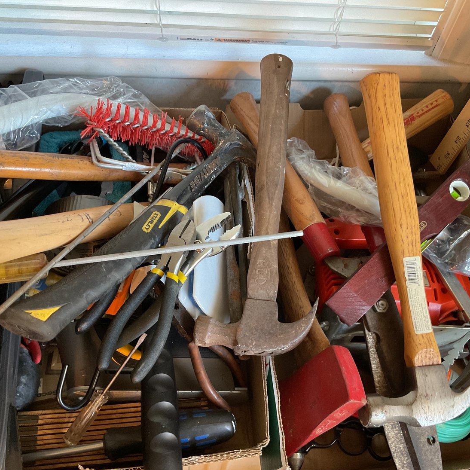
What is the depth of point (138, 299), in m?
0.55
